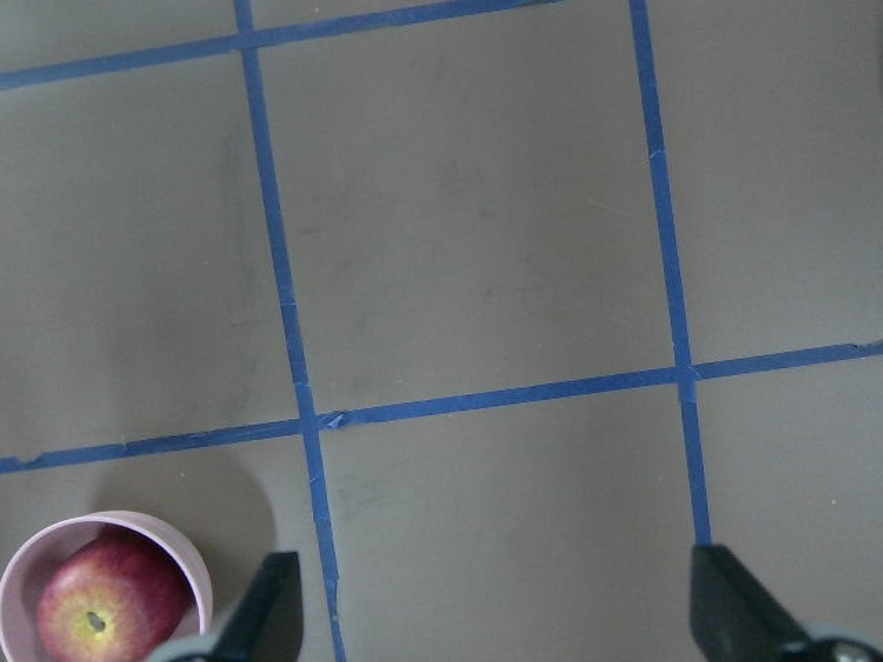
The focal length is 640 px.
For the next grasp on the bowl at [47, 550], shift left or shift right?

Left.

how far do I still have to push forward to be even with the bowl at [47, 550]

Roughly 20.6 cm.

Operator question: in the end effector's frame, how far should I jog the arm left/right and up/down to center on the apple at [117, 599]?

Left: 19.3 cm / down: 10.8 cm.

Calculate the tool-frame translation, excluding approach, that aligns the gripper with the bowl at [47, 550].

Left: 24.9 cm / down: 9.4 cm.

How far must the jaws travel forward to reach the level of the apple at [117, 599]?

Roughly 17.8 cm.

